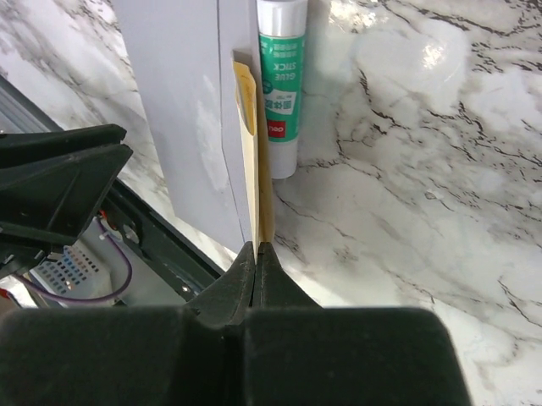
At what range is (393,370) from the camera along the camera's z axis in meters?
0.030

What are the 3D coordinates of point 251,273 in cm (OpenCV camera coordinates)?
(-0.7, 2.2, 10.6)

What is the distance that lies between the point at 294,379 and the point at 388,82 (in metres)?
0.127

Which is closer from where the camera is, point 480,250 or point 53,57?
point 480,250

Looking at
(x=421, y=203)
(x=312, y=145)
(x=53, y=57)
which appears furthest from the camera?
(x=53, y=57)

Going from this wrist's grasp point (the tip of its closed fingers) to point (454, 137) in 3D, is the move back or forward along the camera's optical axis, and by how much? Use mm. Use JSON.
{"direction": "back", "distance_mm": 22}

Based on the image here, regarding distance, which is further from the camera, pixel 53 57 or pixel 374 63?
pixel 53 57

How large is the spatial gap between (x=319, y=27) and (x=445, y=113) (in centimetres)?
6.1

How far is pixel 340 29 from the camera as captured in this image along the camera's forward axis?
0.130m

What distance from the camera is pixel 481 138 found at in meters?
0.121

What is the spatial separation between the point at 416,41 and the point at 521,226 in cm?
8.3

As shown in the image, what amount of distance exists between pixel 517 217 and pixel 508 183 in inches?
0.63

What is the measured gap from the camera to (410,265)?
17.8 cm

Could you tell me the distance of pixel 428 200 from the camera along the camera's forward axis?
0.149 m

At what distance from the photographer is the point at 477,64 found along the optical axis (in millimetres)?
109

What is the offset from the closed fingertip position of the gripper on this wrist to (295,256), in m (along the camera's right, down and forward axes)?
(0.022, 0.018, 0.092)

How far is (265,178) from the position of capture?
0.158 m

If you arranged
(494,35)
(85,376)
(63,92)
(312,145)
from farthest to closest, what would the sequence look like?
(63,92)
(312,145)
(494,35)
(85,376)

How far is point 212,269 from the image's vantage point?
364mm

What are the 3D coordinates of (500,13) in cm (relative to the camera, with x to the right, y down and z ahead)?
(6.8, -5.7, 9.9)

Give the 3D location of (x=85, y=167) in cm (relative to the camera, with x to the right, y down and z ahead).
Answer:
(-13.1, -2.6, 23.1)

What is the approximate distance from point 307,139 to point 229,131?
5.7cm

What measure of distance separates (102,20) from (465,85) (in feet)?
0.751

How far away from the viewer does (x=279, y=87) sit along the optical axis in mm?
142

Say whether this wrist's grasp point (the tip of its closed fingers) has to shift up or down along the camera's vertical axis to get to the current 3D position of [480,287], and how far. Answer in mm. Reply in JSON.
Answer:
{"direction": "down", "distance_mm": 20}

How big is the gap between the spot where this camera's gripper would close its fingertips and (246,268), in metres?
0.039

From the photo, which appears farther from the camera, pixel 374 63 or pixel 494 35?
pixel 374 63
